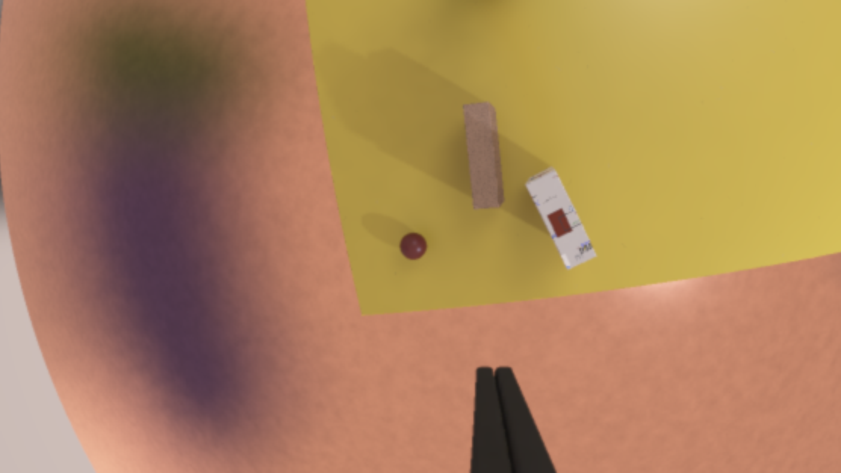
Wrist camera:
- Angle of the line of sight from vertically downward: 20 deg
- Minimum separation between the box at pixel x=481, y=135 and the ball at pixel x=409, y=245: 0.082 metres
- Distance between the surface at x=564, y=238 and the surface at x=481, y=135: 0.142 metres
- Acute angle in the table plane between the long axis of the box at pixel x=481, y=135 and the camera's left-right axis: 83 deg
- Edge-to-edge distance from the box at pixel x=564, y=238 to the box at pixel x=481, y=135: 0.032 metres
